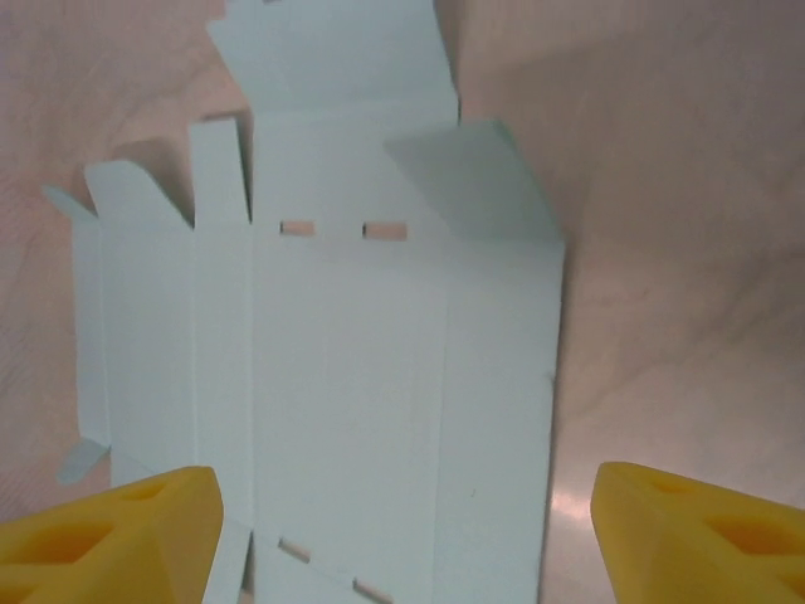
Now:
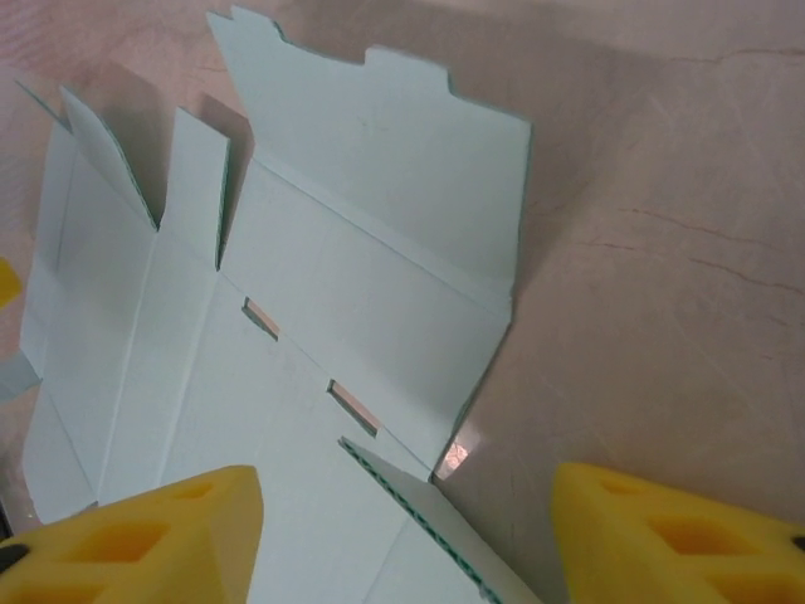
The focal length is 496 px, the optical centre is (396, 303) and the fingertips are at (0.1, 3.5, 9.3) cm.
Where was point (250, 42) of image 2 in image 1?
[239, 21]
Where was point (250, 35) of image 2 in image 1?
[239, 16]
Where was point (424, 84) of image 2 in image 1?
out of view
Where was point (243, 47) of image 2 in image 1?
[234, 30]
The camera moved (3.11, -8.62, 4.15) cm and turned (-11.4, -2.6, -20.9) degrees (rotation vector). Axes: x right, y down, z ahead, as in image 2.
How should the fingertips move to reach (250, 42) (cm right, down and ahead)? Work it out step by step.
Same point in image 1: (239, 21)
Lens distortion: small
Corrected for the turn = (239, 21) rotated by (11.4, 2.6, 20.9) degrees = (386, -165)
Disparity in y = -165 - 42 = -207 px
Pixels from centre = -165 - 303 = -468 px
Depth = (focal length · move down - pixels from centre · move ahead) / disparity = (496 · (-8.62) - (-468) · 4.15) / (-207) = (-4275.52 - (-1942.2)) / (-207) = -2333.32 / (-207) = 11.3 cm
Right of the camera = (x - centre x) · depth / focal length = (250 - 396) · 11.3 / 496 = -3.3 cm
Down from the camera = (y - centre y) · depth / focal length = (42 - 303) · 11.3 / 496 = -5.9 cm
From the fingertips = (right, down, depth) - fingertips = (-3.3, -5.9, 11.3) - (0.1, 3.5, 9.3) = (-3.4, -9.4, 2.0) cm
Would the fingertips close on that exact spot? no
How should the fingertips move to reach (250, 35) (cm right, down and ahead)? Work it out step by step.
Same point in image 1: (239, 16)
Lens distortion: small
Corrected for the turn = (239, 16) rotated by (11.4, 2.6, 20.9) degrees = (388, -171)
Disparity in y = -171 - 35 = -206 px
Pixels from centre = -171 - 303 = -474 px
Depth = (focal length · move down - pixels from centre · move ahead) / disparity = (496 · (-8.62) - (-474) · 4.15) / (-206) = (-4275.52 - (-1967.1)) / (-206) = -2308.42 / (-206) = 11.2 cm
Right of the camera = (x - centre x) · depth / focal length = (250 - 396) · 11.2 / 496 = -3.3 cm
Down from the camera = (y - centre y) · depth / focal length = (35 - 303) · 11.2 / 496 = -6.1 cm
From the fingertips = (right, down, depth) - fingertips = (-3.3, -6.1, 11.2) - (0.1, 3.5, 9.3) = (-3.4, -9.6, 1.9) cm
Would the fingertips close on that exact spot? no
